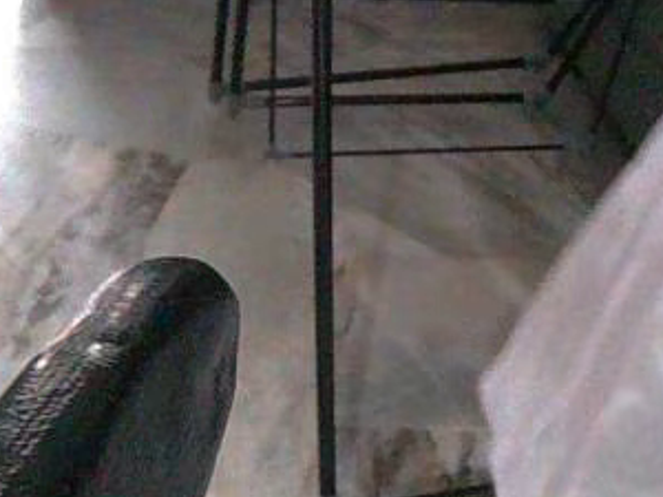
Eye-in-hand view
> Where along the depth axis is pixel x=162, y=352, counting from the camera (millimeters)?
around 82 mm
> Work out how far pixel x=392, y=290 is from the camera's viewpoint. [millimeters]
around 1206 mm
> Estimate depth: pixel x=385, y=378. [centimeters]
around 109.0 cm
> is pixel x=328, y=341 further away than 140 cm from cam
no
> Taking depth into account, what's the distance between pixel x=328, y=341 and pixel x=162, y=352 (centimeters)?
around 76.7 cm
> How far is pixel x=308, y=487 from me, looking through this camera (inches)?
around 38.5 in
